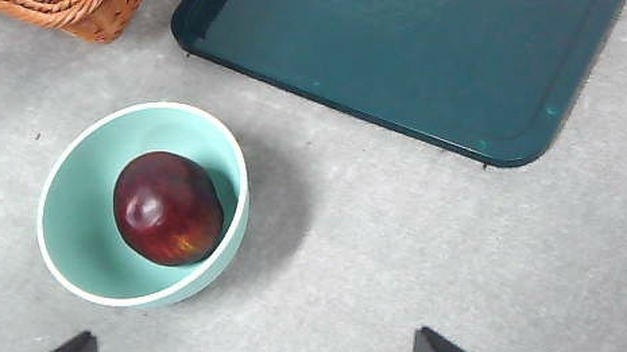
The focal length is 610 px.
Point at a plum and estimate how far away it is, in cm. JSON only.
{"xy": [166, 207], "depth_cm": 32.0}
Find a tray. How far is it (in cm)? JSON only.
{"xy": [413, 16], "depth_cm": 39.4}
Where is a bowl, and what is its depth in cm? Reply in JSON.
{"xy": [70, 220], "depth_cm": 35.2}
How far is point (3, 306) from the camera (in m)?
0.387
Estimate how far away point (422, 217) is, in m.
0.340
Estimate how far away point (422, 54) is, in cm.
38.0
